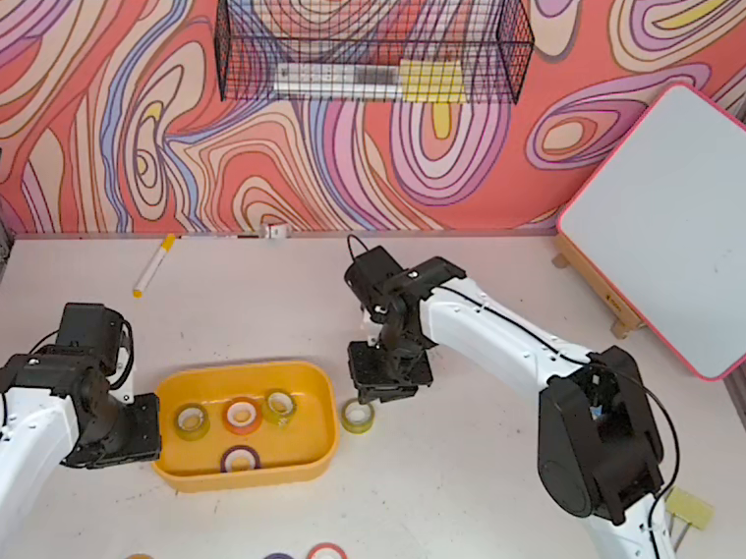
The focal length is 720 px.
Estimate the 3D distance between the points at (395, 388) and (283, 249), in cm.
39.7
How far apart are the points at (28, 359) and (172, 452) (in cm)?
39.2
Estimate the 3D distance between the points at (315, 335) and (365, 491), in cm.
25.8
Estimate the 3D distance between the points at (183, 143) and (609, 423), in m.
0.77
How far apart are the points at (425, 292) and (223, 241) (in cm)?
57.0
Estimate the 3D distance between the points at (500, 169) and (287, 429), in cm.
54.8
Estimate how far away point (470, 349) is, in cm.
69.7
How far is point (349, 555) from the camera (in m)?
0.88
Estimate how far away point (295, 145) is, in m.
1.14
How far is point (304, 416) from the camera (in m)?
1.00
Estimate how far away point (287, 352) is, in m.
1.07
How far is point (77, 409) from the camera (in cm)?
59.9
